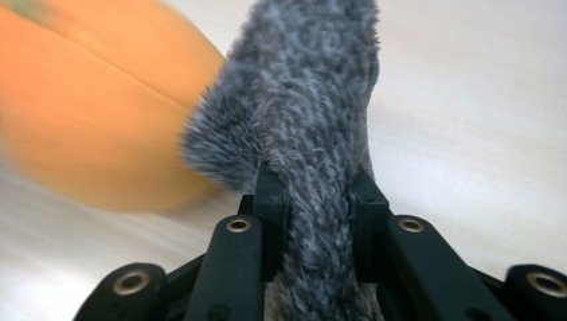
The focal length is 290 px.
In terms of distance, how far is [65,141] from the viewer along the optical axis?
129 mm

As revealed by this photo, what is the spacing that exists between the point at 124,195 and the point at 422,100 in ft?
0.742

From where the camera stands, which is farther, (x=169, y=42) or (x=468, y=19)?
(x=468, y=19)

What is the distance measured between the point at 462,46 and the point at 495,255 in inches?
7.42

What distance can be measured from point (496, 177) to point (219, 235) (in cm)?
21.8

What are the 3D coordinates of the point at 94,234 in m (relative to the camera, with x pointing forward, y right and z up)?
(0.190, -0.123, -0.048)

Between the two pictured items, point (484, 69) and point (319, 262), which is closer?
point (319, 262)

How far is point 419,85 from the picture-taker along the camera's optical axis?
0.809 ft

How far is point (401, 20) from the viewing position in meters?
0.283

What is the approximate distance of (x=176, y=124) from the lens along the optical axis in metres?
0.133

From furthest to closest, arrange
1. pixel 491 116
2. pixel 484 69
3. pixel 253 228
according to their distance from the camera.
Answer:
pixel 484 69, pixel 491 116, pixel 253 228

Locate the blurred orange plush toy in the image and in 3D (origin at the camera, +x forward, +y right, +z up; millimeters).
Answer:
(100, 120), at (128, -81, 18)

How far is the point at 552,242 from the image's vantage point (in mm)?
187

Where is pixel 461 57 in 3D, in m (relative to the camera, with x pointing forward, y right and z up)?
(0.261, 0.161, 0.093)

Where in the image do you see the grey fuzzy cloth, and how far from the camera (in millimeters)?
(315, 120), 80 millimeters

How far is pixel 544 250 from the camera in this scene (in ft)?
0.607

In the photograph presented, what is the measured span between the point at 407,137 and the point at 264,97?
0.560ft

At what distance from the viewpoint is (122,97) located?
0.121m

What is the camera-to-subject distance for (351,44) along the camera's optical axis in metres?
0.080
